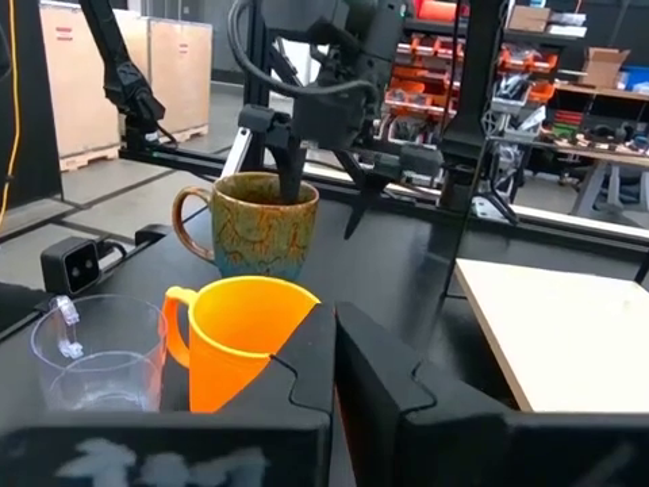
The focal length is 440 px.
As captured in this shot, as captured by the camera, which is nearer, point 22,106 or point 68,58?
point 22,106

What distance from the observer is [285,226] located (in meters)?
0.392

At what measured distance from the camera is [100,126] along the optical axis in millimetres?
2778

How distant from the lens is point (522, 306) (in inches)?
16.44

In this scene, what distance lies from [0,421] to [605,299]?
52.4 cm

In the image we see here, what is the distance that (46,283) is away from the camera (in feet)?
1.252

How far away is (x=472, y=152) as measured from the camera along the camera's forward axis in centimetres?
63.1

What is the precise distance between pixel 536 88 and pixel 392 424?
2368 mm

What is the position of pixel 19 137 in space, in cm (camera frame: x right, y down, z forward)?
(-150.0, -52.4, 202.0)

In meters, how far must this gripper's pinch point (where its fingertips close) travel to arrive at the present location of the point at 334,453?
0.216

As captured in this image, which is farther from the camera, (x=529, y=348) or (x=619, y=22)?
(x=619, y=22)

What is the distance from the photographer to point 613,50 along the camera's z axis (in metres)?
3.400

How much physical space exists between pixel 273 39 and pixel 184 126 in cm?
299.1

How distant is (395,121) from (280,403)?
7.256 ft

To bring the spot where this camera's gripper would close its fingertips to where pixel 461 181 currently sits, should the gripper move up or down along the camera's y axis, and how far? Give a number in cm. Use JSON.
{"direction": "up", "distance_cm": 11.6}

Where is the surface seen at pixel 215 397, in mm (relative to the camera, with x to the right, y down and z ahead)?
(-63, 89, 248)

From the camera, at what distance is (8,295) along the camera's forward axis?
2.284ft

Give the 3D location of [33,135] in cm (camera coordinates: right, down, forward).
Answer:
(-147.9, -54.7, 209.1)

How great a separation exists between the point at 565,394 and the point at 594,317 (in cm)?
13.6

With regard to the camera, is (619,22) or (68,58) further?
(619,22)

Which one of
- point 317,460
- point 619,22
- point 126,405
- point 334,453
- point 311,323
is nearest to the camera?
point 317,460

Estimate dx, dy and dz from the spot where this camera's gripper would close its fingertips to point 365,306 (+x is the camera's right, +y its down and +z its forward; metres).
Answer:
(0.041, 0.046, 0.351)

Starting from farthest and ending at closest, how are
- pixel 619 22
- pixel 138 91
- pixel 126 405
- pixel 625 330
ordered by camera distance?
pixel 619 22
pixel 138 91
pixel 625 330
pixel 126 405

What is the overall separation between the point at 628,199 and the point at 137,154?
10.446 feet

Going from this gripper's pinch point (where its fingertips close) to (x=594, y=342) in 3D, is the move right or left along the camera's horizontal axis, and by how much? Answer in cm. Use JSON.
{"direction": "right", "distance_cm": 22.1}

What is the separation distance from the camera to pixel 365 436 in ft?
0.249

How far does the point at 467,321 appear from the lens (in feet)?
1.530
